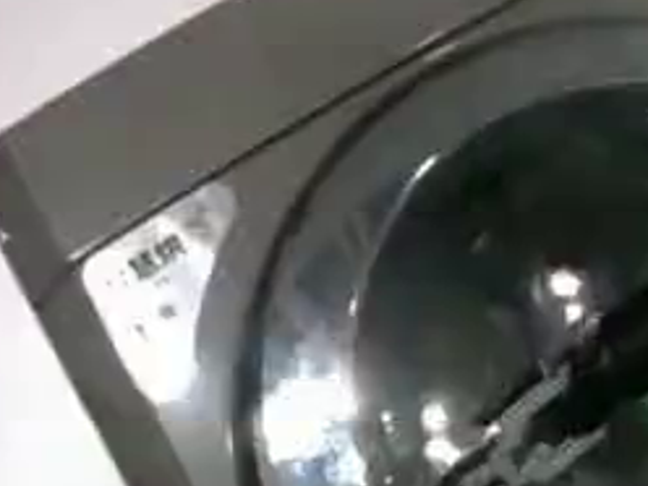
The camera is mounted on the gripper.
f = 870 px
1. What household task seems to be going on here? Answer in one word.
Laundry
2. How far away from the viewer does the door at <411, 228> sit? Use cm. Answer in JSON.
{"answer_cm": 60.1}
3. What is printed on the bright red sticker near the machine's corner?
The sticker is whitish, not bright red, and its dark printed characters are too blurry to read reliably.
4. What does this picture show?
A tilted, blurry close-up of the front of a grey front-loading machine, probably a washer or dryer, with a round, dark, shiny door and a pale sticker in the corner, and part of a gripper at the lower right.
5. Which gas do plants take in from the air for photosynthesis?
Carbon dioxide
